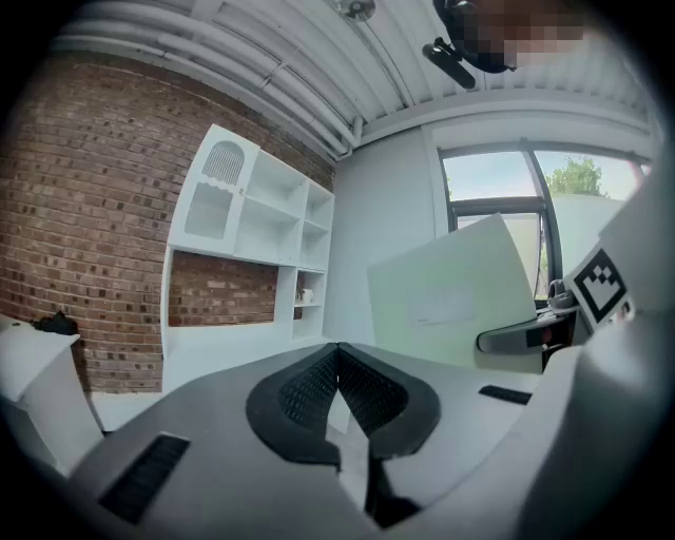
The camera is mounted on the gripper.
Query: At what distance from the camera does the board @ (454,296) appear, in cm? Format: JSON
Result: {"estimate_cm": 18.9}
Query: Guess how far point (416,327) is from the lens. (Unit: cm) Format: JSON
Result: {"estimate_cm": 22.2}
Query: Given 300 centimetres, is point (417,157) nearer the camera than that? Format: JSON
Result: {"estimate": true}
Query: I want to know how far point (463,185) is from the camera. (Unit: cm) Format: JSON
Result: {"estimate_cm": 109.0}
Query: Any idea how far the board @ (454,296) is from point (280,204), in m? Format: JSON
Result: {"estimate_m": 1.242}
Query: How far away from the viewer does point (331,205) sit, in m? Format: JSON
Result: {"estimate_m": 1.281}
